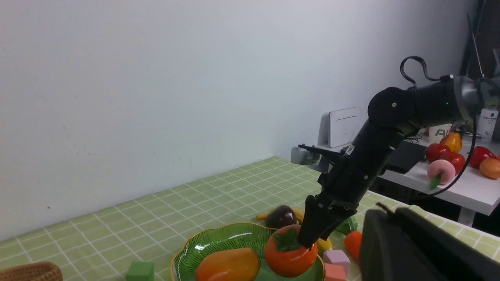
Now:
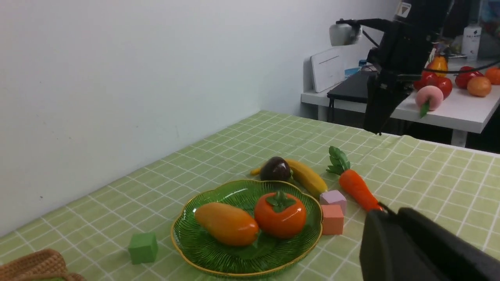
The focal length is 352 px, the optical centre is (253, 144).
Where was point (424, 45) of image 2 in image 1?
moved
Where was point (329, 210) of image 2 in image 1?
[331, 270]
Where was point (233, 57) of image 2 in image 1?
[256, 101]
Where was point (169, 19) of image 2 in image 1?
[204, 59]
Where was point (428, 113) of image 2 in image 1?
[438, 186]
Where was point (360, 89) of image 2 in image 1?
hidden
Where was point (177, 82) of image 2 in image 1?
[199, 117]
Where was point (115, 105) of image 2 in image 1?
[137, 130]
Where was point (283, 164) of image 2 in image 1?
[290, 214]
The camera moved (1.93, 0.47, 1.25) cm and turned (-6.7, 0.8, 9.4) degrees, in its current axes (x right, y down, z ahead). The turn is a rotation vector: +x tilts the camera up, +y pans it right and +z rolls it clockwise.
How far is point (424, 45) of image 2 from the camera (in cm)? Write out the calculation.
In image 1: it moved, so can't triangulate
Depth ≈ 42.2 cm
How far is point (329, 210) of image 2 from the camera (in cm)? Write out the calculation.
In image 1: (331, 270)
Lens distortion: small
Corrected for the turn = (331, 270) rotated by (6.7, -0.8, -9.4) degrees = (339, 212)
Disparity in x = 339 - 329 = 10 px
Pixels from centre = 339 - 253 = 86 px
Depth = (focal length · move right - pixels from centre · move ahead) / disparity = (352 · 1.93 - 86 · 1.25) / 10 = (679.36 - 107.5) / 10 = 571.86 / 10 = 57.2 cm
